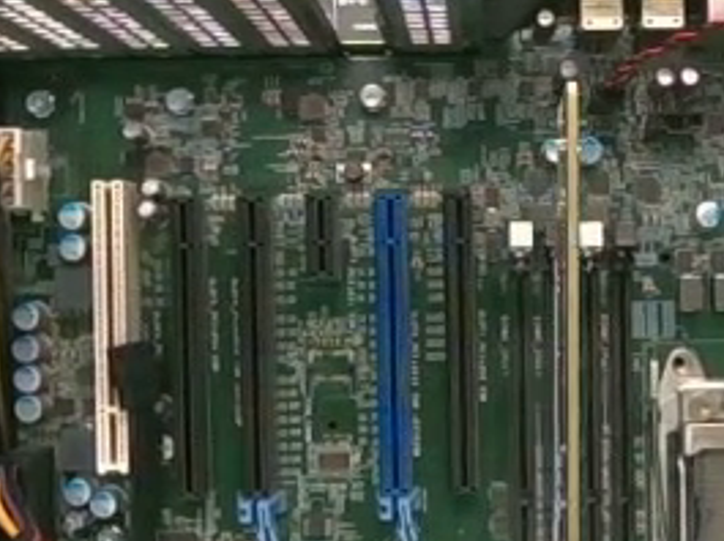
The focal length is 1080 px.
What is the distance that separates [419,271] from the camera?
329 millimetres

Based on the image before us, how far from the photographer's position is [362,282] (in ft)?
1.09

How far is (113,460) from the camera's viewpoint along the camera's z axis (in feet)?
1.06

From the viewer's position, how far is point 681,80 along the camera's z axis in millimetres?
310

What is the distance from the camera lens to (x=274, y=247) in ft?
1.09

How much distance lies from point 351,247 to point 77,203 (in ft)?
0.27

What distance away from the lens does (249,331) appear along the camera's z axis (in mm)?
331

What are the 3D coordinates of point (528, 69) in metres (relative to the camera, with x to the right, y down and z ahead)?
(0.051, -0.061, 0.326)

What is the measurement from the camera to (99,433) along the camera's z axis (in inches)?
12.79

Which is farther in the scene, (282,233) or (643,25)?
(282,233)

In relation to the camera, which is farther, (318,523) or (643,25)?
(318,523)

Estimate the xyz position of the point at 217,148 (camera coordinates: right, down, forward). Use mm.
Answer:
(-43, -37, 336)

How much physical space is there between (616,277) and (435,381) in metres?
0.06

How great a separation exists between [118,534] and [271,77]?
14.6cm

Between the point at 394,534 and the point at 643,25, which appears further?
the point at 394,534

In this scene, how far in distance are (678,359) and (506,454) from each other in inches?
2.37

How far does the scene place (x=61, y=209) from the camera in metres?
0.33

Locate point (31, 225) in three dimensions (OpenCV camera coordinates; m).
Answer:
(-0.098, -0.014, 0.342)

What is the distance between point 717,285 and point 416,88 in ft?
0.36

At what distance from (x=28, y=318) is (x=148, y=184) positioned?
0.178ft

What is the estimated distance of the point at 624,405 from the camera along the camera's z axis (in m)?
0.32
